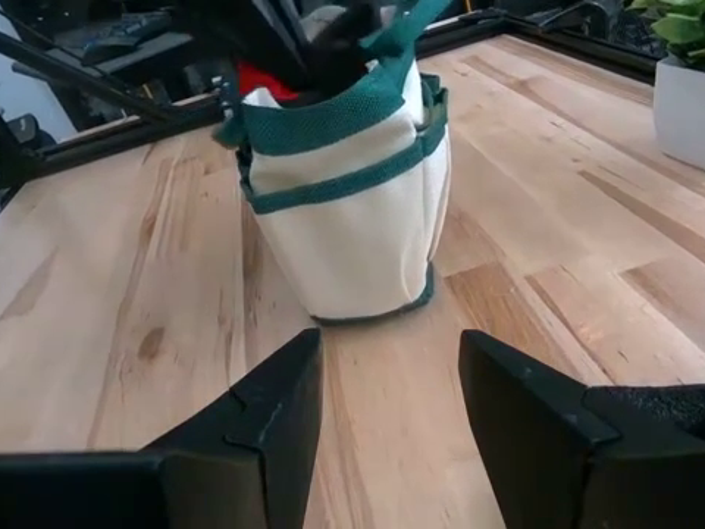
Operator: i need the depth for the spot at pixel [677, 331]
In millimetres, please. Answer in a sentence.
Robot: The depth at the spot at pixel [677, 331] is 233 mm.
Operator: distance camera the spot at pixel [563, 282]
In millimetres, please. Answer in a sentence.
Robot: In this image, the depth of the spot at pixel [563, 282] is roughly 278 mm.
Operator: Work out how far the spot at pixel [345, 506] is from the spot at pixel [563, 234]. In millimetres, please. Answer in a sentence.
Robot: Going straight from the spot at pixel [345, 506] to the spot at pixel [563, 234] covers 217 mm.
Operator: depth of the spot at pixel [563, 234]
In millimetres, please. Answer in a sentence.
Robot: The depth of the spot at pixel [563, 234] is 313 mm.
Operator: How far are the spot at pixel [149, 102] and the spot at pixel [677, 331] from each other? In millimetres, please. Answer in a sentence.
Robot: The estimated distance from the spot at pixel [677, 331] to the spot at pixel [149, 102] is 680 mm.
